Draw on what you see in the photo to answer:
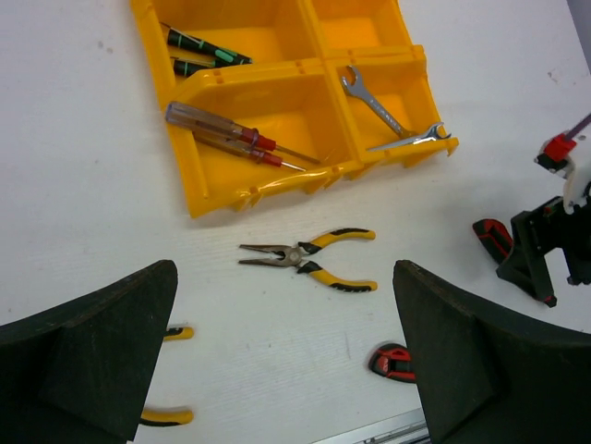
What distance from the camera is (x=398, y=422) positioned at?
0.408 m

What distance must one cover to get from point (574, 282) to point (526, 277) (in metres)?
0.045

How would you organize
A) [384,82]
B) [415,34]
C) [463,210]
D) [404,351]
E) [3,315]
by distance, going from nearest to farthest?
[3,315], [404,351], [384,82], [463,210], [415,34]

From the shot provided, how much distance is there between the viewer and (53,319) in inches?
3.33

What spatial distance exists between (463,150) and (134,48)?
17.71 inches

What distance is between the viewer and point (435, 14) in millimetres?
565

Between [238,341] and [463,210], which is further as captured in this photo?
[463,210]

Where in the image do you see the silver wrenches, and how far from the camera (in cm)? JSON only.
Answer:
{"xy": [374, 103], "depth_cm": 41.9}

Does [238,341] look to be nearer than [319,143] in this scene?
Yes

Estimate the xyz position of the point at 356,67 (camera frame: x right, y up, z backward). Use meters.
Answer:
(0.066, 0.176, -0.399)

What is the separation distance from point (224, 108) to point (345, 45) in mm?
217

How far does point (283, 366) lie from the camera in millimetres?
382

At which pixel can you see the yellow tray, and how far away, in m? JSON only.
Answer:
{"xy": [278, 78], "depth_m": 0.365}

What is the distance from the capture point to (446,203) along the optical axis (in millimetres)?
491

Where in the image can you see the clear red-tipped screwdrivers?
[217,129]

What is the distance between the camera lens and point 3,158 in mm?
342

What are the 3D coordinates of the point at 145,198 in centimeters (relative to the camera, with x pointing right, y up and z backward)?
(-15.9, 3.0, -37.4)

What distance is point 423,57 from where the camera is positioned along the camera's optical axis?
0.432m

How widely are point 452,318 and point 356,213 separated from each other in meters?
0.357

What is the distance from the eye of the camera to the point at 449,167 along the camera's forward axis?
1.659 ft
